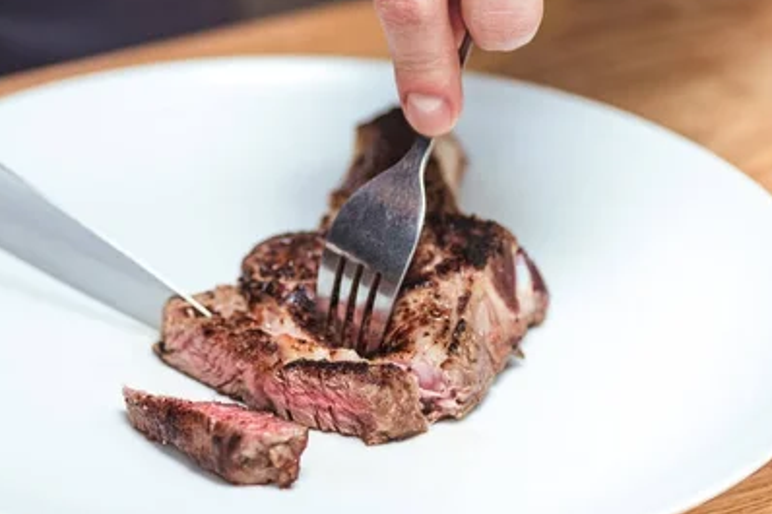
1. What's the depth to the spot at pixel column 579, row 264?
605 mm from the camera.
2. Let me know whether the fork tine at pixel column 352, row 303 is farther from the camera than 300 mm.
Yes.
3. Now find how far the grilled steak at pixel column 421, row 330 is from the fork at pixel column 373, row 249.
My estimate is 29 mm.
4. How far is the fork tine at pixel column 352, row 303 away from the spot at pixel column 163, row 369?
~53 mm
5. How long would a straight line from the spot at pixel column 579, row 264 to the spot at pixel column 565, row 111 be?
Roughly 75 mm.
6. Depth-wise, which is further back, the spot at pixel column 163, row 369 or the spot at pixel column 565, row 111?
The farther one is the spot at pixel column 565, row 111.
